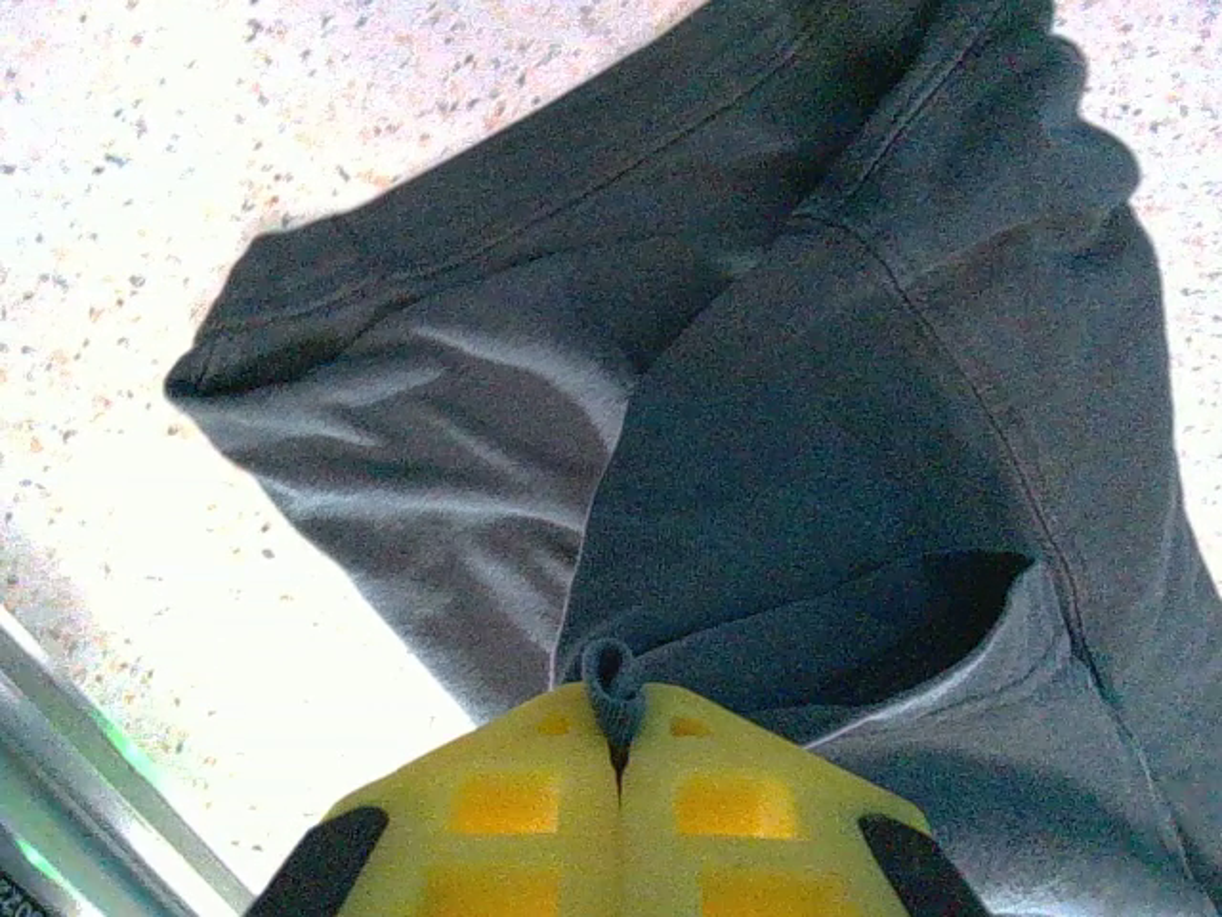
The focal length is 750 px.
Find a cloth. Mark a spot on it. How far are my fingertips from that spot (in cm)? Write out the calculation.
Where the fingertips would meet: pixel (621, 730), depth ≈ 9.3 cm
Cloth: pixel (753, 371), depth ≈ 19.0 cm
Forward = object depth − fingertip depth = 19.0 − 9.3 = 9.7 cm
Right of the fingertips ≈ 3.5 cm
Down from the fingertips ≈ -5.6 cm
Total distance = √(forward² + right² + down²) = √(9.7² + 3.5² + (-5.6)²) = 11.7 cm
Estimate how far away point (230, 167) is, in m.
0.178
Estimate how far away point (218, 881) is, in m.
0.207
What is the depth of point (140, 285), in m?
0.177
